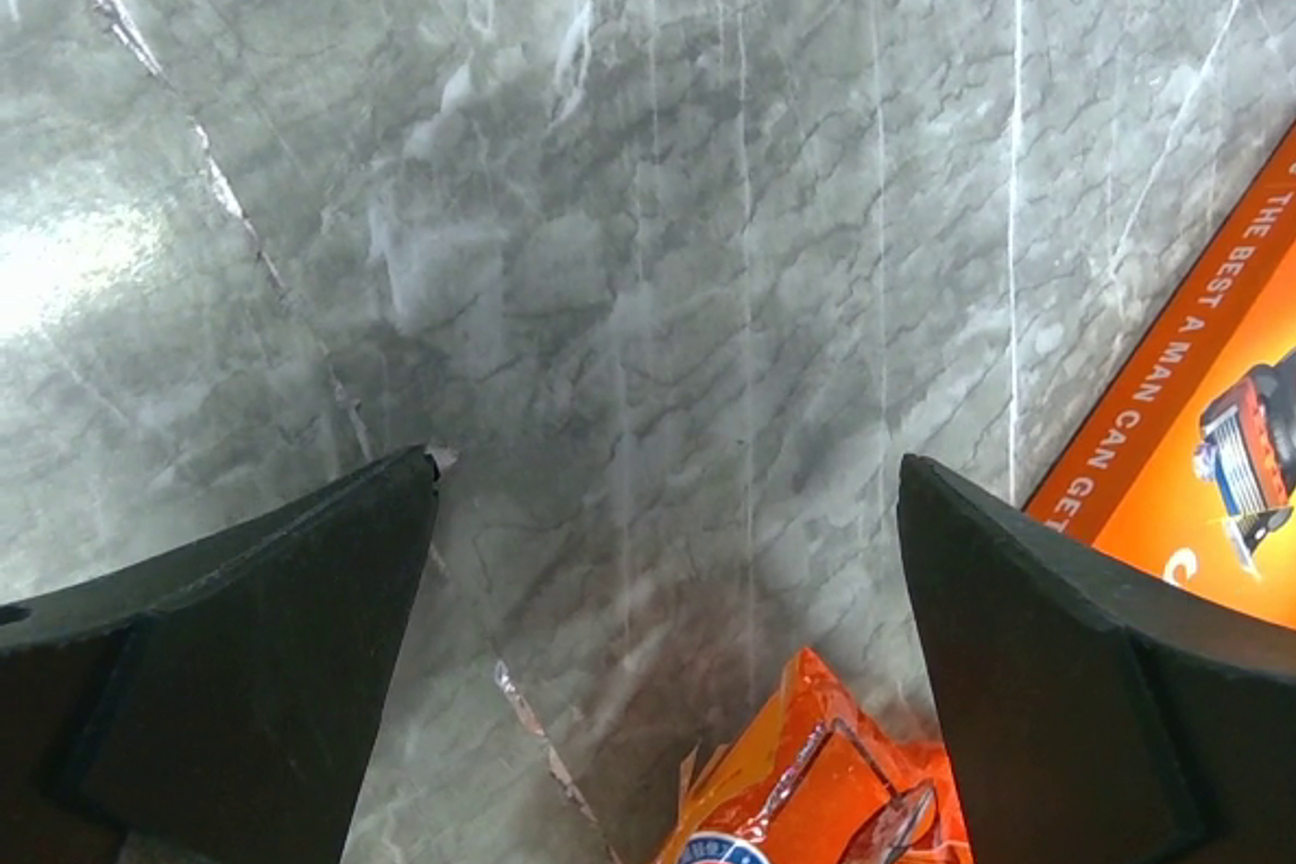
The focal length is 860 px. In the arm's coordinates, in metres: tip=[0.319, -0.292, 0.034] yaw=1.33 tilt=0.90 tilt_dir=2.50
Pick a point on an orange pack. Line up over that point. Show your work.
Orange pack: at (817, 801)
Spot straight below the gripper: (615, 450)
Offset right in the image ≈ 0.032 m
Offset up in the image ≈ -0.067 m
Image right, in the arm's axes = (cos(yaw), sin(yaw)) = (cos(1.33), sin(1.33)) = (0.238, 0.971)
Image up, in the arm's axes = (-sin(yaw), cos(yaw)) = (-0.971, 0.238)
Move = offset right × image right + offset up × image up = 0.032 × (0.238, 0.971) + (-0.067) × (-0.971, 0.238) = (0.073, 0.015) m
New position = tip + move = (0.319, -0.292) + (0.073, 0.015) = (0.392, -0.277) m
Distance to move = √(0.073² + 0.015²) = 0.075 m
Lined up already (within 0.02 m)? 0.075 ≥ 0.02, so no
